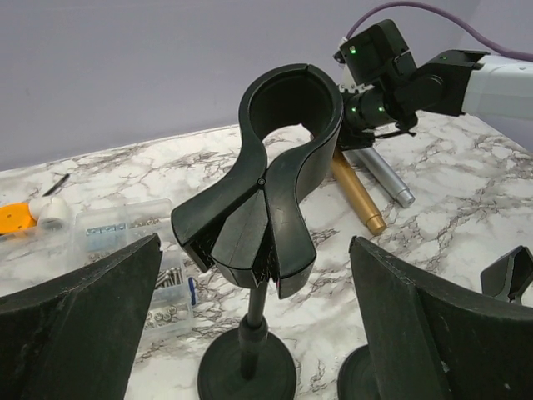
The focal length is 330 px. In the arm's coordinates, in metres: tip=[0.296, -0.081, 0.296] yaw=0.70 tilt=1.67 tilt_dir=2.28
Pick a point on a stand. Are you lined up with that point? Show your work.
Stand: pixel (246, 364)
Where the gripper would land if lowered straight down: (254, 245)
Error right in the image: about 0.002 m
Error up in the image: about 0.024 m, after correcting for the viewing angle (in raw pixels, the point is below the landing spot)
Image right, in the arm's axes = (cos(yaw), sin(yaw)) = (cos(0.70), sin(0.70)) = (0.765, 0.644)
Image up, in the arm's axes = (-sin(yaw), cos(yaw)) = (-0.644, 0.765)
Move = error right * image right + error up * image up = 0.002 * (0.765, 0.644) + 0.024 * (-0.644, 0.765) = (-0.014, 0.020) m
Target = tip + move = (0.296, -0.081) + (-0.014, 0.020) = (0.282, -0.061) m
Distance to move = sqrt((-0.014)^2 + 0.020^2) = 0.024 m
Lined up (within 0.02 m)? 0.024 >= 0.02, so no
